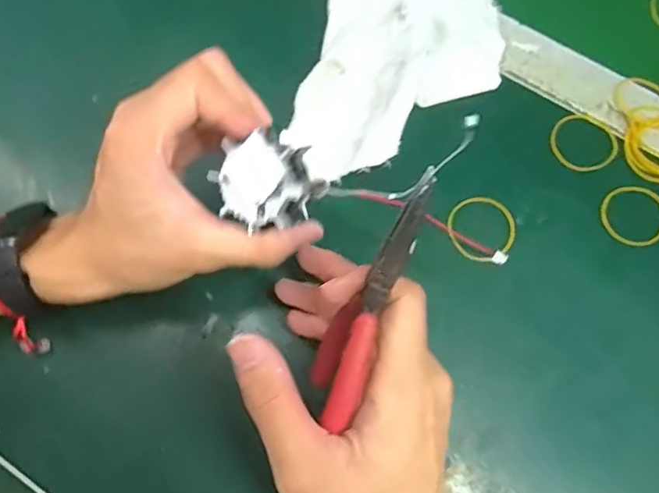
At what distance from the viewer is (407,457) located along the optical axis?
210 millimetres

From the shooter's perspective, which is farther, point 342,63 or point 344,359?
point 342,63

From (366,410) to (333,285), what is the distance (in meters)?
0.053

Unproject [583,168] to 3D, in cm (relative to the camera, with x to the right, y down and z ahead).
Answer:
(15.5, -4.8, 34.3)

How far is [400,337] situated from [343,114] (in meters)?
0.171

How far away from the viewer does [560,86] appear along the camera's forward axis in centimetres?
36.1

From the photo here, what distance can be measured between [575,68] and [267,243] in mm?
249

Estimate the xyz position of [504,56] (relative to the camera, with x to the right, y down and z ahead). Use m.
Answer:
(0.114, -0.124, 0.363)

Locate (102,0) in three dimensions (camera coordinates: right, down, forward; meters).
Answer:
(-0.206, -0.223, 0.494)

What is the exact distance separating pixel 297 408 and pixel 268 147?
103mm

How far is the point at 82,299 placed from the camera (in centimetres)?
27.2

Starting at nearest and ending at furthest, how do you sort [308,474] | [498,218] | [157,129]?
[308,474] < [157,129] < [498,218]

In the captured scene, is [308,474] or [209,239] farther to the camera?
[209,239]

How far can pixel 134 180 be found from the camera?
238 millimetres

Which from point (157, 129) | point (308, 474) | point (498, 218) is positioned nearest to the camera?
point (308, 474)

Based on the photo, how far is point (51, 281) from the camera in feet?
0.871

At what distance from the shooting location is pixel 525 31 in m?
0.375

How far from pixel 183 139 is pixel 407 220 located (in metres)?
0.126

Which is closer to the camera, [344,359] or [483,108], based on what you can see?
[344,359]

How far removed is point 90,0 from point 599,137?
44.0 centimetres

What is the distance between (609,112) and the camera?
1.167ft

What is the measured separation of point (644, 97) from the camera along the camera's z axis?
35.8 centimetres

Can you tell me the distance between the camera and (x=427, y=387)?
0.219m
